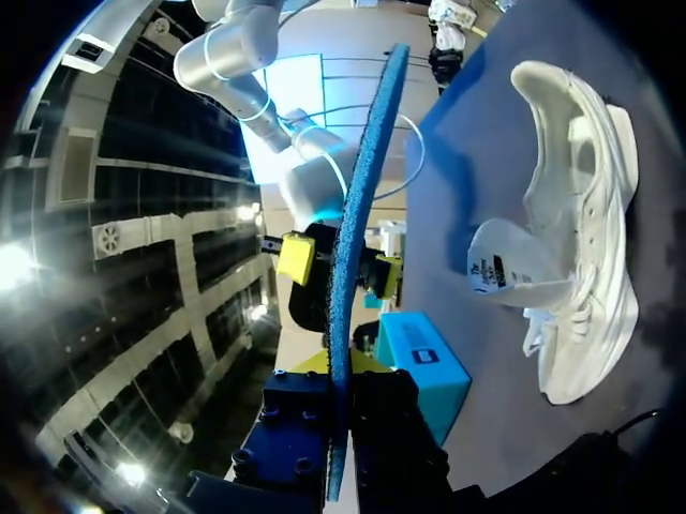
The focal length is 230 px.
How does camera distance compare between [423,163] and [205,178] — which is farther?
[205,178]

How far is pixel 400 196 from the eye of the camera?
2101mm

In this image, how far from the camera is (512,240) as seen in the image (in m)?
0.121

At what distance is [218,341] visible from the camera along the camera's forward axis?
176.42 inches

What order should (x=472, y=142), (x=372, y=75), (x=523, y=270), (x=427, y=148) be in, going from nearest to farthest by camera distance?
1. (x=523, y=270)
2. (x=472, y=142)
3. (x=427, y=148)
4. (x=372, y=75)

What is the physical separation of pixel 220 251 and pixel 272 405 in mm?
5428

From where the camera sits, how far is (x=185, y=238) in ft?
12.069

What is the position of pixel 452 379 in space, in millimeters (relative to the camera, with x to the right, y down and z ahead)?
(214, 225, 354)

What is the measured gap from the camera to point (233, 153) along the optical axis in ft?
15.329

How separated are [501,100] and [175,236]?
4645 mm

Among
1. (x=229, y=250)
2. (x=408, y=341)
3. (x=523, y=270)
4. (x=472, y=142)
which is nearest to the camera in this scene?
(x=523, y=270)

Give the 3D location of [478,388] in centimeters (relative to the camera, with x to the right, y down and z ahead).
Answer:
(25.1, 23.0, 31.1)

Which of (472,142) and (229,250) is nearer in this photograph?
(472,142)

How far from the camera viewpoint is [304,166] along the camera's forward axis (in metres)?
0.348

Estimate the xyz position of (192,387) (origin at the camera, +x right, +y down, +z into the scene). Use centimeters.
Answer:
(-306.1, 257.2, 339.7)

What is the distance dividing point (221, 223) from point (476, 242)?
5.485 m

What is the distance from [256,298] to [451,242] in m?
6.326

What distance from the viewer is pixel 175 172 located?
320.0cm

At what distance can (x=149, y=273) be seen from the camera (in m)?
2.813

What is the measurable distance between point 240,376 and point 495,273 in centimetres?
625.1

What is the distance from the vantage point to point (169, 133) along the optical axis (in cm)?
277.4

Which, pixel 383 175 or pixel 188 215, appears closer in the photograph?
pixel 383 175

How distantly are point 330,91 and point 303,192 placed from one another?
6.481 feet
